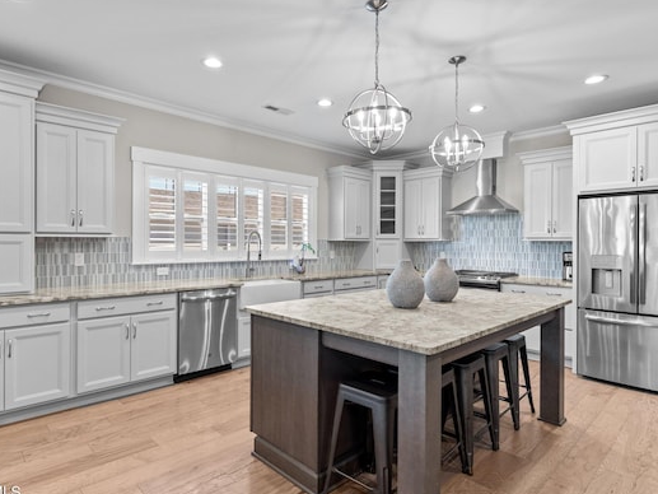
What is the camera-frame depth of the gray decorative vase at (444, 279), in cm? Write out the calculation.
Edges: (441, 256), (441, 302)
Actual size across the view ≈ 31.3 cm
Size in pixels = 302 - 256 = 46 px
Focal length ≈ 420 px
Distance from the camera = focal length · actual size / size in pixels = 420 · 31.3 / 46 = 285.8 cm
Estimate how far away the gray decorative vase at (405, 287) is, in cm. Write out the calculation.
Edges: (405, 259), (405, 309)
Actual size across the view ≈ 30.2 cm
Size in pixels = 309 - 259 = 50 px
Distance from the camera = focal length · actual size / size in pixels = 420 · 30.2 / 50 = 253.7 cm
